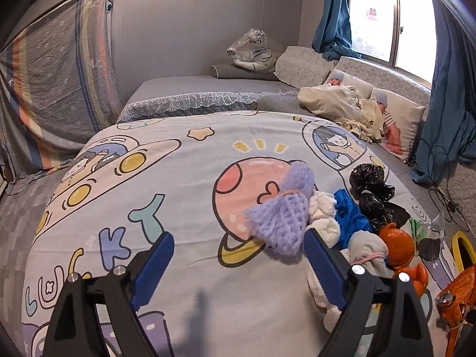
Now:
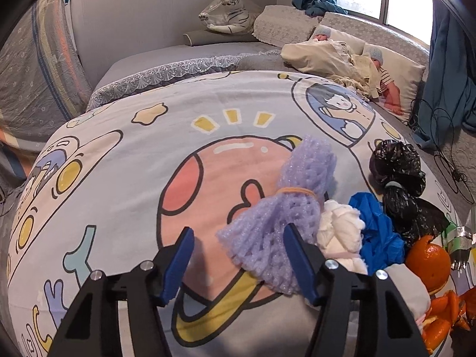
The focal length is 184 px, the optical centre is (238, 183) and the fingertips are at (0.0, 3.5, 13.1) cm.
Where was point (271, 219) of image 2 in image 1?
[278, 207]
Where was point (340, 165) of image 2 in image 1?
[328, 179]
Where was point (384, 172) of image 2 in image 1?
[358, 183]
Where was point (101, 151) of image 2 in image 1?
[164, 151]
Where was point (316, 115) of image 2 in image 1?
[317, 149]
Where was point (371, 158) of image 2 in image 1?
[350, 175]
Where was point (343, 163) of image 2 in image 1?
[330, 179]
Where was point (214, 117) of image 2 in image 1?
[247, 143]
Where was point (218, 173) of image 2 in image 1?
[251, 175]
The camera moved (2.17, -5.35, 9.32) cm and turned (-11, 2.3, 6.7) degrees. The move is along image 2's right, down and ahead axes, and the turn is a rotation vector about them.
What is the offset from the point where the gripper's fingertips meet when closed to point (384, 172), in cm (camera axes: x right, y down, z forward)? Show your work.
In image 1: (358, 183)
Lens distortion: significant, but it mostly cancels in the depth
Corrected for the turn = (358, 183) rotated by (11, -2.3, -6.7) degrees = (348, 134)
Shift in y = 134 - 172 = -38 px
Pixels from centre = 134 - 183 = -49 px
Depth = (focal length × move down - pixels from centre × move ahead) / shift = (184 × (-5.35) - (-49) × 9.32) / (-38) = (-984.4 - (-456.68)) / (-38) = -527.72 / (-38) = 13.9 cm
Right of the camera ≈ 14.4 cm
Down from the camera ≈ -1.1 cm
Offset = (right, down, depth) - fingertips = (14.4, -1.1, 13.9) - (0.0, 3.5, 13.1) = (14.4, -4.6, 0.8) cm
Between the fingers? no
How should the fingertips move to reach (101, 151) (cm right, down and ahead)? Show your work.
In image 1: (164, 151)
Lens distortion: too large to triangulate
Estimated depth ≈ 18.0 cm
Right of the camera ≈ -17.1 cm
Down from the camera ≈ -4.1 cm
Offset = (right, down, depth) - fingertips = (-17.1, -4.1, 18.0) - (0.0, 3.5, 13.1) = (-17.1, -7.6, 4.9) cm
Between the fingers? no
